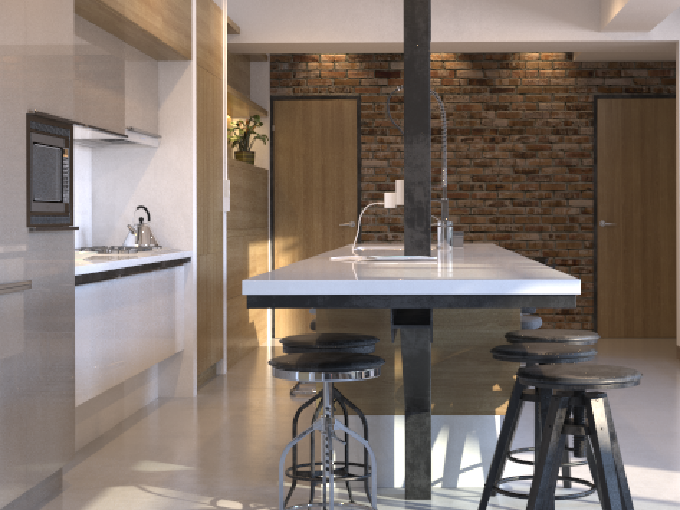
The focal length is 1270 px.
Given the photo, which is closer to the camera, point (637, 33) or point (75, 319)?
point (75, 319)

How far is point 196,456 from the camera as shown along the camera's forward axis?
574cm

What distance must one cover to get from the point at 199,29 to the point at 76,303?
9.65 ft

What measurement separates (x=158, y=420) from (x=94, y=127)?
1.65 m

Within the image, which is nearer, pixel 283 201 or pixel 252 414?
pixel 252 414

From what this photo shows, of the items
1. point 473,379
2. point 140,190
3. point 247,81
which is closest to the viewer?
point 473,379

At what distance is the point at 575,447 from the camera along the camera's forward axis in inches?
141

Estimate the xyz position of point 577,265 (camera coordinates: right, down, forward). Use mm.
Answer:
(2078, 87, 11080)

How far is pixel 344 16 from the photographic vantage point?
9.40m

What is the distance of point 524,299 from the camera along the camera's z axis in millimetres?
3077

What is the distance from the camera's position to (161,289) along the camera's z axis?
6.97 meters

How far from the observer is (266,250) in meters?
11.0

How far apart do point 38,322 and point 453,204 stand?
6.87 m

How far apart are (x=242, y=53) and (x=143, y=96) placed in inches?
138

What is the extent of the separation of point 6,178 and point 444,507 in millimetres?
1933

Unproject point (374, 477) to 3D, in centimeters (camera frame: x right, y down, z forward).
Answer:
(11, 68, 390)

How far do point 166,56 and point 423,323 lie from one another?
4560mm

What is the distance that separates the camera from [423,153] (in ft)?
15.6

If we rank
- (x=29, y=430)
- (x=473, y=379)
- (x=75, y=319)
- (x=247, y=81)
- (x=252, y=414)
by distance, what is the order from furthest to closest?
(x=247, y=81) → (x=252, y=414) → (x=75, y=319) → (x=473, y=379) → (x=29, y=430)

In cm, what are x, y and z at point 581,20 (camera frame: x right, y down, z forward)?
(178, -173, 928)

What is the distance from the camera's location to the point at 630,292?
1104cm

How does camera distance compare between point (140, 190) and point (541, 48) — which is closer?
point (140, 190)

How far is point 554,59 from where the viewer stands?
11.0m
